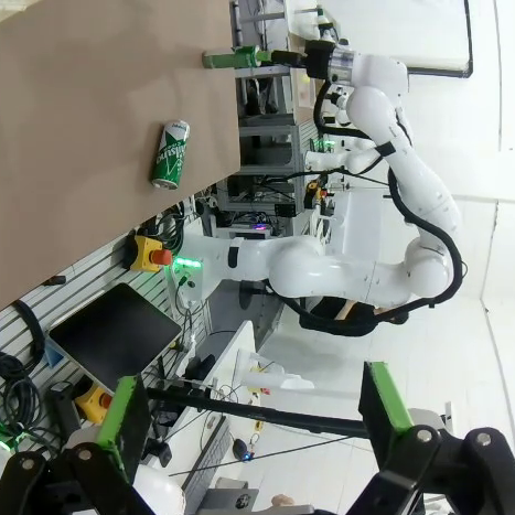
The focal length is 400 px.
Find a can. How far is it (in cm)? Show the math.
Position in the image: (175, 135)
Opposite edges: (157, 152), (185, 157)
Apparent span = √((185 − 157)² + (157 − 152)²) = 28 px
True span ≈ 5.4 cm
Distance from the camera = focal length × true span ÷ apparent span = 400 × 5.4 ÷ 28 = 77.1 cm
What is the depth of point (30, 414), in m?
0.610
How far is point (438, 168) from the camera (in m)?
4.029
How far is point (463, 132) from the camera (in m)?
3.717
